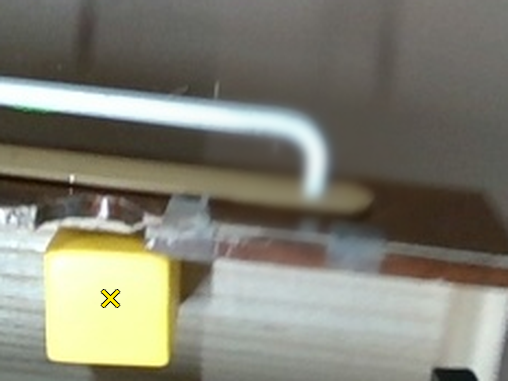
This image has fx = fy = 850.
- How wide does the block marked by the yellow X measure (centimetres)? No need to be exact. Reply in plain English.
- About 5 cm across.
